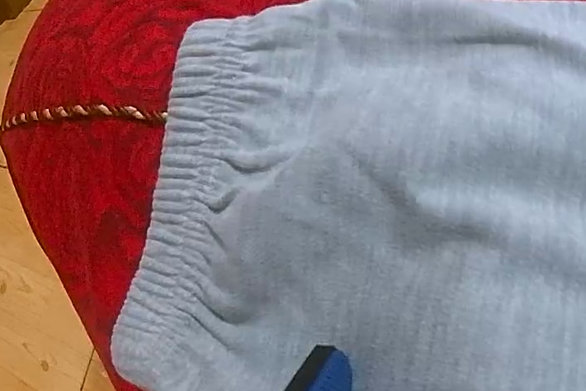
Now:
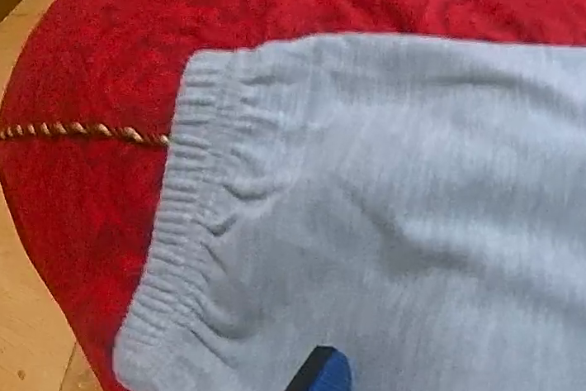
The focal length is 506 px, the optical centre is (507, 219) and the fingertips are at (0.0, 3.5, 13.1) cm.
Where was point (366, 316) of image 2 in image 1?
[377, 296]
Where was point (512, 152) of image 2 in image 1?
[534, 114]
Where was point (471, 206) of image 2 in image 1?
[492, 172]
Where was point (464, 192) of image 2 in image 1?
[483, 157]
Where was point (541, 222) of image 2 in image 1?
[569, 190]
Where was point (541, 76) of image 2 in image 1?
[564, 34]
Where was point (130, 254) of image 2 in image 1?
[133, 237]
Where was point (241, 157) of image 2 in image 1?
[243, 128]
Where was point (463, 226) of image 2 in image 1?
[483, 194]
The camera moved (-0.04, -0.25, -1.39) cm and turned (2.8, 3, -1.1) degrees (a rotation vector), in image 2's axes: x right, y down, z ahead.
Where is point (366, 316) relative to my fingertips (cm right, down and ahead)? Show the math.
In image 1: (377, 296)
Lens distortion: too large to triangulate
Depth by eye ≈ 13.0 cm
Right of the camera ≈ -3.8 cm
Down from the camera ≈ 2.6 cm
Offset = (right, down, depth) − fingertips = (-3.8, 2.6, 13.0) − (0.0, 3.5, 13.1) = (-3.8, -0.9, -0.1) cm
Is that point where the fingertips would close? maybe
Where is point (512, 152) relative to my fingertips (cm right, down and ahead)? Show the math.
In image 1: (534, 114)
Lens distortion: too large to triangulate
Depth by eye ≈ 15.4 cm
Right of the camera = (x − centre x) × depth / focal length = (512 − 507) × 15.4 / 506 = 0.2 cm
Down from the camera = (y − centre y) × depth / focal length = (152 − 219) × 15.4 / 506 = -2.0 cm
Offset = (right, down, depth) − fingertips = (0.2, -2.0, 15.4) − (0.0, 3.5, 13.1) = (0.2, -5.5, 2.3) cm
Is that point where the fingertips would close? no
